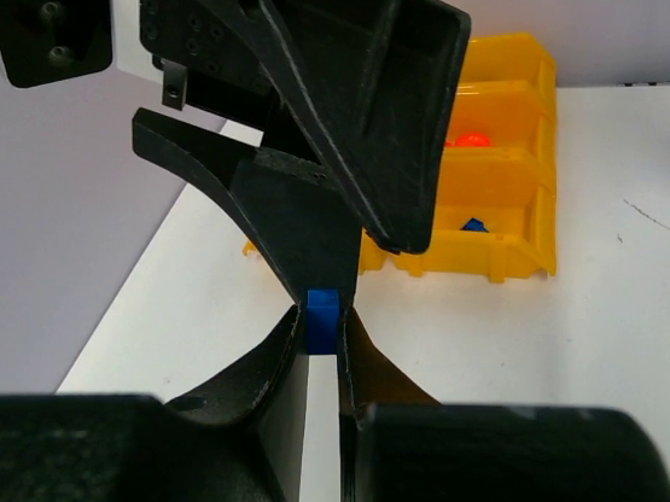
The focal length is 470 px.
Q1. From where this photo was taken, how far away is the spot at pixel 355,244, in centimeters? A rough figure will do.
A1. 18 centimeters from the camera.

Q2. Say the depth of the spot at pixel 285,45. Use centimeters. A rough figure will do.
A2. That's 13 centimeters.

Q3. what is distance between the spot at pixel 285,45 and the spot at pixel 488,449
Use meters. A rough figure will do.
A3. 0.12 meters or so.

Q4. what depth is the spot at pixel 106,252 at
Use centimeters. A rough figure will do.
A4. The spot at pixel 106,252 sits about 63 centimeters away.

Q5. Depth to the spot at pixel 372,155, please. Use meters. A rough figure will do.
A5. The depth is 0.13 meters.

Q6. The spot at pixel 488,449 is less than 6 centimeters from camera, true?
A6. Yes.

